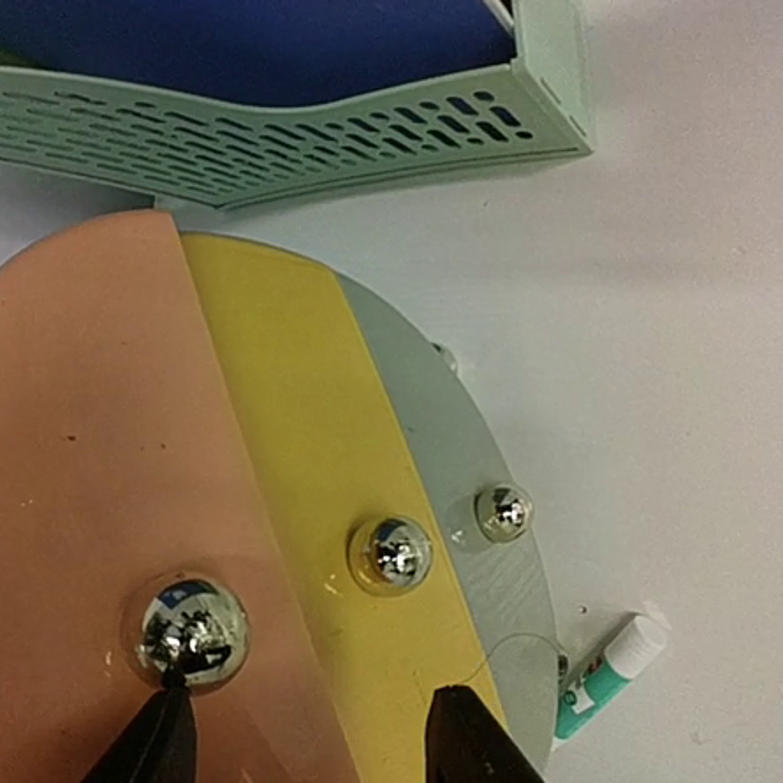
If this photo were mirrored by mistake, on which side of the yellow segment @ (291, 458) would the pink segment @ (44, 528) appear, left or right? Right.
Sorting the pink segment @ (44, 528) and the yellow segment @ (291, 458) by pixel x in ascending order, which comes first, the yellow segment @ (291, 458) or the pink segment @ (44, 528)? The pink segment.
